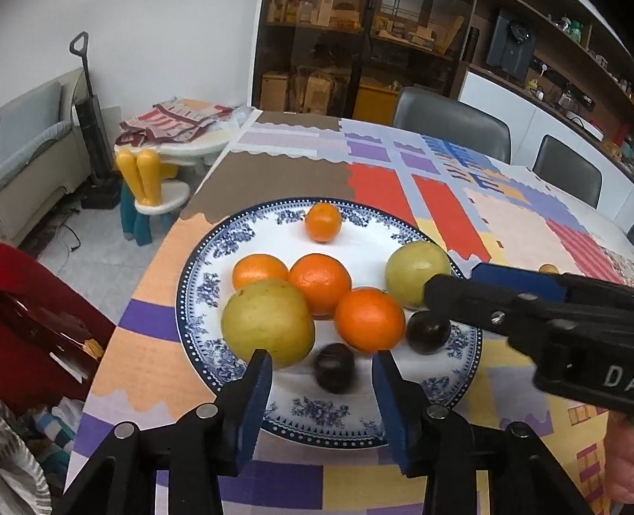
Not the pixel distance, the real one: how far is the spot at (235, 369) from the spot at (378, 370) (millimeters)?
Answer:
around 79 mm
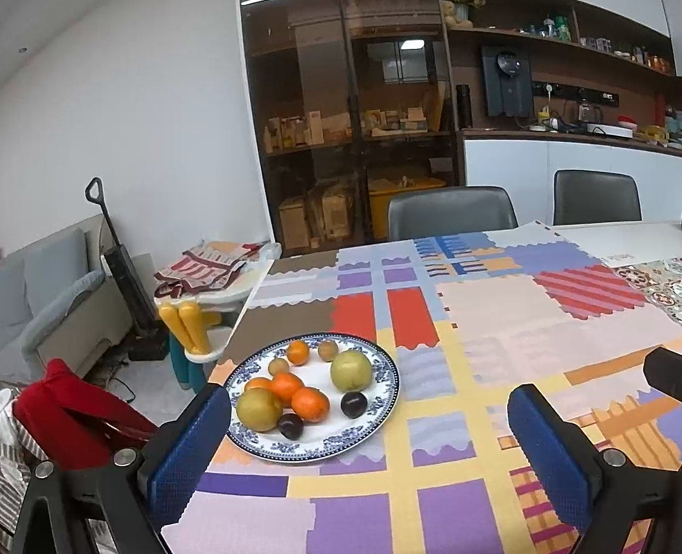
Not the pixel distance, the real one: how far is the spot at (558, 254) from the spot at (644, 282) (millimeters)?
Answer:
around 213 mm
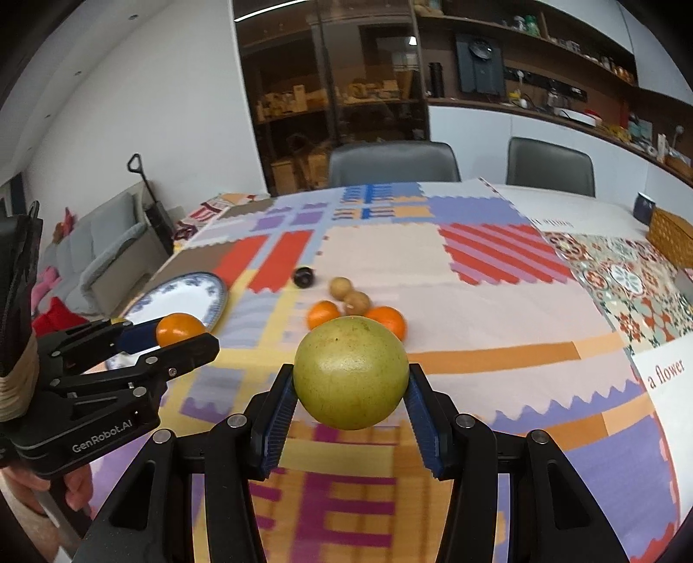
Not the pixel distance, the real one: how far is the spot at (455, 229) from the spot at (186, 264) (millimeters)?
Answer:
around 500 mm
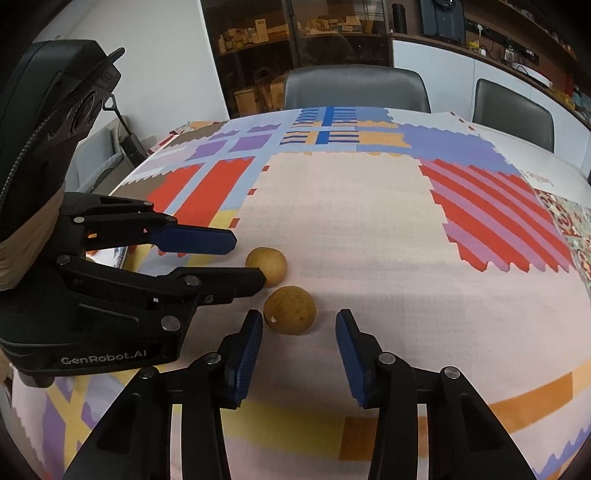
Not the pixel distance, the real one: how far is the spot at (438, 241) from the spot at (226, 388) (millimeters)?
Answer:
around 170 mm
